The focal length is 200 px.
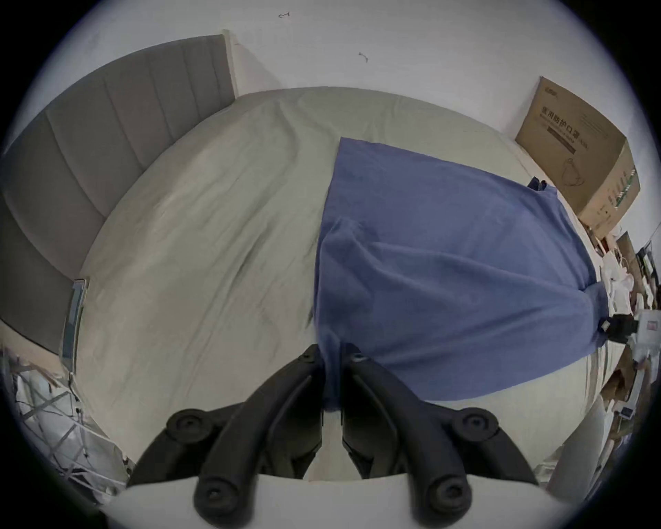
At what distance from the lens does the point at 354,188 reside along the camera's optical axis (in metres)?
0.24

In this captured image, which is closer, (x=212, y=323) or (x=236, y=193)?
(x=212, y=323)

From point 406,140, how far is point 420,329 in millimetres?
365

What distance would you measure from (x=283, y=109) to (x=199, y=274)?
0.51 meters

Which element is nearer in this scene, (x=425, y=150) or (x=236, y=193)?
(x=236, y=193)

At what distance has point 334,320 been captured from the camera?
0.16 metres

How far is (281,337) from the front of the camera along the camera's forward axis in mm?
153

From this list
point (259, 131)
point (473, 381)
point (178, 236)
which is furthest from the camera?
point (259, 131)

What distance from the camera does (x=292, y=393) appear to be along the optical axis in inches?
2.58

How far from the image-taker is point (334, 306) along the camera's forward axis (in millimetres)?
166

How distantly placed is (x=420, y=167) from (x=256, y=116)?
0.44 metres

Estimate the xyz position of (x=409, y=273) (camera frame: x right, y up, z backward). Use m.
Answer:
(0.076, -0.008, -0.180)

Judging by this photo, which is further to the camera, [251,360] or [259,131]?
[259,131]

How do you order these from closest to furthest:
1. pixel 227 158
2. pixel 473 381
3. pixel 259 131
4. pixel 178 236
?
pixel 473 381 < pixel 178 236 < pixel 227 158 < pixel 259 131

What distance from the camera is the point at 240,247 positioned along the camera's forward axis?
0.20 meters

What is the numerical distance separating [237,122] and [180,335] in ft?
1.71

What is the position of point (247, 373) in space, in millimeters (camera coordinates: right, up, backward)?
(-69, -90, -137)

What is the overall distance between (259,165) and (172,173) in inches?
8.33

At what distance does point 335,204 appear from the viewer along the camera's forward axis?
225 millimetres

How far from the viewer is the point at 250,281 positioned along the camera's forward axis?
17.7 centimetres

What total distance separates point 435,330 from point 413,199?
0.543ft

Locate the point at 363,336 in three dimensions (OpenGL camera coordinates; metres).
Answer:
(0.027, -0.059, -0.155)

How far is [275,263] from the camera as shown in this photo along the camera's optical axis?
0.18m
